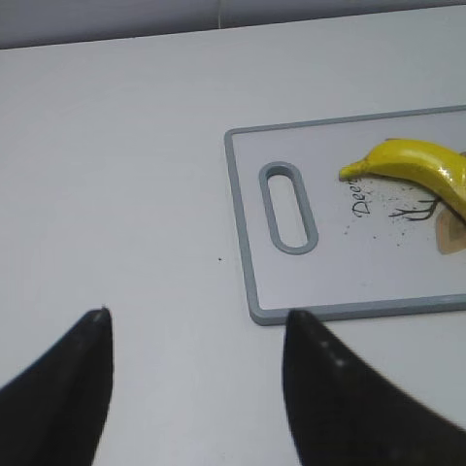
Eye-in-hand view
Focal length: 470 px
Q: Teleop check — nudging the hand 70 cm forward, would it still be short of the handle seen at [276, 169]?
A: no
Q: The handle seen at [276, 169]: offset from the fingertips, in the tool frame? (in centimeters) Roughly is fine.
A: It's 8 cm to the right, 5 cm down and 36 cm forward.
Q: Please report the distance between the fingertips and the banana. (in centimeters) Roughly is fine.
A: 37 cm from the fingertips.
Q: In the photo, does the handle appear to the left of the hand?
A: no
